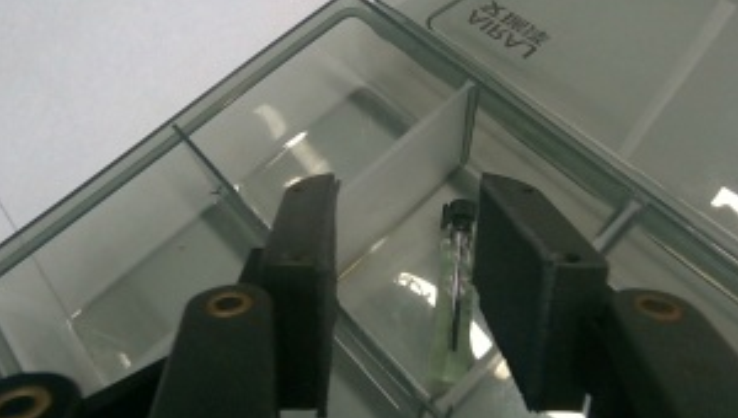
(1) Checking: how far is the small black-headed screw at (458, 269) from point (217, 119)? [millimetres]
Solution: ~79 mm
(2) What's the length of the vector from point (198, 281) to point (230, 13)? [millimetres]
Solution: ~112 mm
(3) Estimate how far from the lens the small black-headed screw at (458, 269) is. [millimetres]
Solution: ~155 mm
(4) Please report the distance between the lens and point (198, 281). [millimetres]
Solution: ~163 mm
